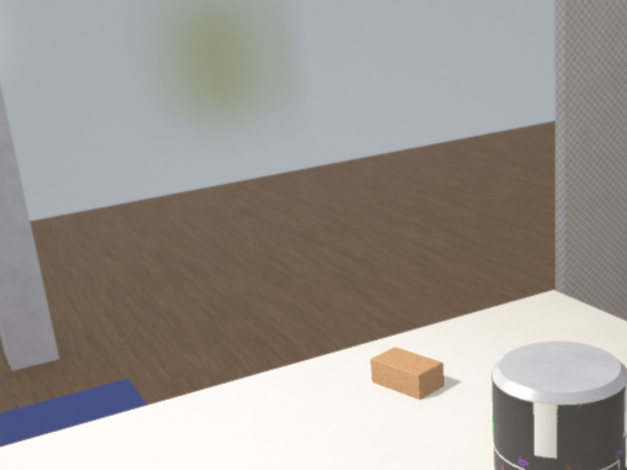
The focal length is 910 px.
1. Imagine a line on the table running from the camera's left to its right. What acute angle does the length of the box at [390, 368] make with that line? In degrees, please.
48
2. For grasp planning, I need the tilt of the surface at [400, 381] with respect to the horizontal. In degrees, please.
90
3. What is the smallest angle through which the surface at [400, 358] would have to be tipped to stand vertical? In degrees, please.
90
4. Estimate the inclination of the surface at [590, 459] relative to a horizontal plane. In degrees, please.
90
